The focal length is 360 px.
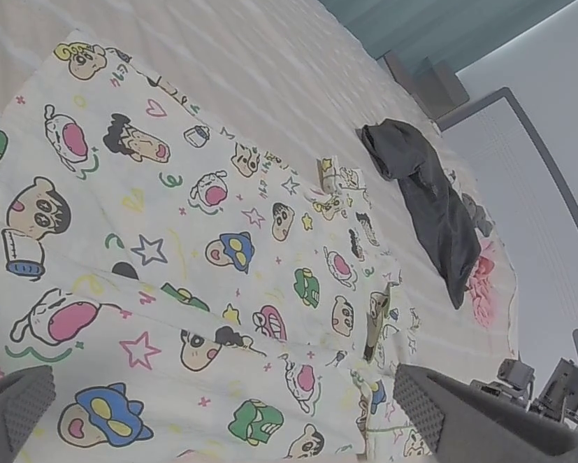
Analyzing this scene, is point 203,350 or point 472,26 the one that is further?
point 472,26

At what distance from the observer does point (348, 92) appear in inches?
34.88

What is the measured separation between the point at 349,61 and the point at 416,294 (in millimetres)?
746

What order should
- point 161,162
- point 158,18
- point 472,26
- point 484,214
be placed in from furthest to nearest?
point 472,26, point 484,214, point 158,18, point 161,162

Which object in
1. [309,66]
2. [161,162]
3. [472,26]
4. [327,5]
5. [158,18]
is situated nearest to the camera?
[161,162]

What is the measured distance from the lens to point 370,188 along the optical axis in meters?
0.707

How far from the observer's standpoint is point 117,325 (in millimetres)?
203

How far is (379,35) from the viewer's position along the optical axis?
1.710m

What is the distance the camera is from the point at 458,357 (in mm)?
772

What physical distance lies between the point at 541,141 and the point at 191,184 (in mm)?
1769

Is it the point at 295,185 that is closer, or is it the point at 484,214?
the point at 295,185

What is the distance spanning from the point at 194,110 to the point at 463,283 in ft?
2.458

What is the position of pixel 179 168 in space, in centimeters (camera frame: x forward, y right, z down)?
(31.5, -9.8, -5.7)

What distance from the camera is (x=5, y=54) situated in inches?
8.18

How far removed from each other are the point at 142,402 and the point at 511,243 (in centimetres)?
162.8

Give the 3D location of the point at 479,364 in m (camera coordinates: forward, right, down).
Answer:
(0.889, 0.497, 0.345)

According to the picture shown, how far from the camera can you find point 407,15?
5.277 ft

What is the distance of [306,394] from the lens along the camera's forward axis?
1.073 ft

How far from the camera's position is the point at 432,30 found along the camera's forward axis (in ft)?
5.626

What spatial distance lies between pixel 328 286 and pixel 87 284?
0.302 metres

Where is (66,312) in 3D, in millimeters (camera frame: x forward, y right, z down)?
(181, -125, 49)

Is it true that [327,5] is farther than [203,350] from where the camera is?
Yes

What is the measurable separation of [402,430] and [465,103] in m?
1.872
